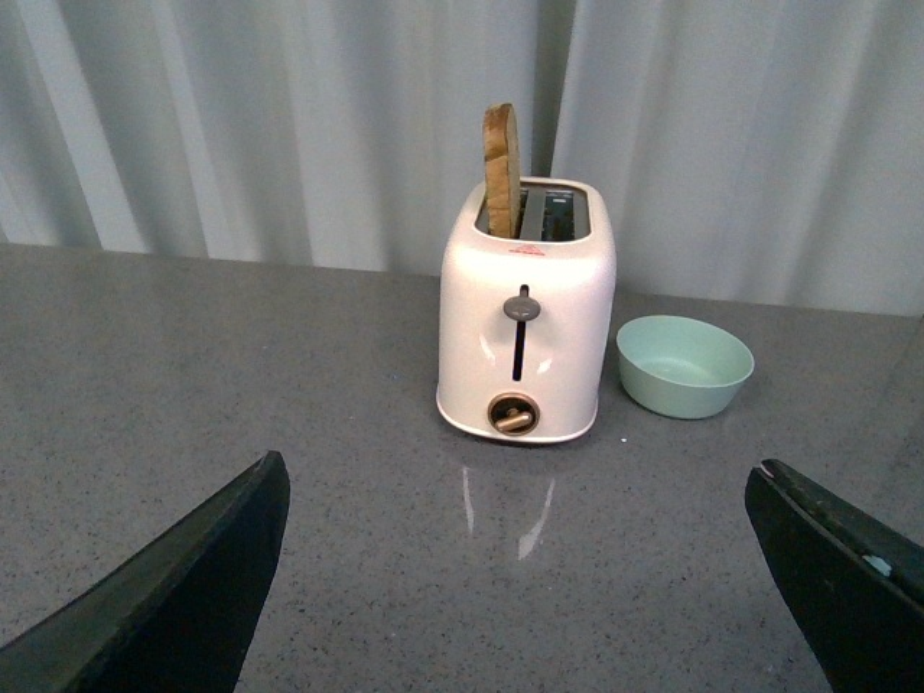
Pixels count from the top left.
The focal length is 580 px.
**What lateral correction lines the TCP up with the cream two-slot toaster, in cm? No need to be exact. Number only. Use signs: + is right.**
+3

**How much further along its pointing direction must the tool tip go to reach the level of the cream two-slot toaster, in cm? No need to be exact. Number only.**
26

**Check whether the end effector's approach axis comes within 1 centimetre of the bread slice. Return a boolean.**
false

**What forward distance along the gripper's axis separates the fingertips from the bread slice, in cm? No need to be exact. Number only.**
35

